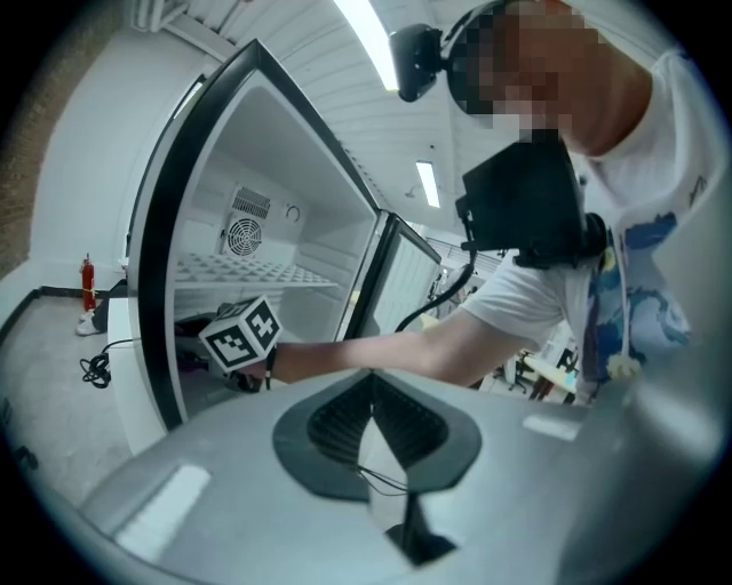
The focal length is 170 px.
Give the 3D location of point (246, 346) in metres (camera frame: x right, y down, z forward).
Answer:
(-0.143, 0.071, 0.172)

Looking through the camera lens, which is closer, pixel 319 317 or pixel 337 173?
pixel 337 173

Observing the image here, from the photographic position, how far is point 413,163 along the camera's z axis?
2.245 metres

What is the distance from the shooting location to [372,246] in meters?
0.390

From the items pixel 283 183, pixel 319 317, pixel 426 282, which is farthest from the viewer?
pixel 426 282

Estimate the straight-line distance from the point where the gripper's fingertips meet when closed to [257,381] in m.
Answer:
0.242

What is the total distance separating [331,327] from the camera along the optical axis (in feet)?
1.374

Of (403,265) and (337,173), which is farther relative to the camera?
(403,265)

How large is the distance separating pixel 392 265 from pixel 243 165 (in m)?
0.381

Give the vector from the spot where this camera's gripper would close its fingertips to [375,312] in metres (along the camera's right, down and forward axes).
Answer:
(0.010, 0.010, 0.312)

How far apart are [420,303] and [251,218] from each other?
60.5cm

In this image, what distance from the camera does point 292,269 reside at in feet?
1.247

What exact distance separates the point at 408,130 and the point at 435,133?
321mm

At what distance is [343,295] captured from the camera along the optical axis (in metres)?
0.405

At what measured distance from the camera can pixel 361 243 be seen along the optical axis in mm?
386

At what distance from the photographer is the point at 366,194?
0.995ft

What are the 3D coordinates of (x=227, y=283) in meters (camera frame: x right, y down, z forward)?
(-0.157, -0.003, 0.160)

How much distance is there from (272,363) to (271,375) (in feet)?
0.068

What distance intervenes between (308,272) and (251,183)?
0.235 m

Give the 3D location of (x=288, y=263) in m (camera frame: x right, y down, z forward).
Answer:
(-0.216, -0.064, 0.440)

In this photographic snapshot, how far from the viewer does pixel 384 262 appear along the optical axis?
1.270 feet

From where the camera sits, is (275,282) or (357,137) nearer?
(275,282)

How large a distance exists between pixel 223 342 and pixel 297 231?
1.164 ft

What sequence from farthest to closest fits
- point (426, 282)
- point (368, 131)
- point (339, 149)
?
point (368, 131) → point (426, 282) → point (339, 149)

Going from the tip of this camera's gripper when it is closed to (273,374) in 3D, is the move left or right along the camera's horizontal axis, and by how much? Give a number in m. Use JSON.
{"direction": "left", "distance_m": 0.150}

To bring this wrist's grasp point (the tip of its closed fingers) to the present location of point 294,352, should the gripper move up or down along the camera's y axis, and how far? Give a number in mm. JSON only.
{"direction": "down", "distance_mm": 44}

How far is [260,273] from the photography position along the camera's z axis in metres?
0.247
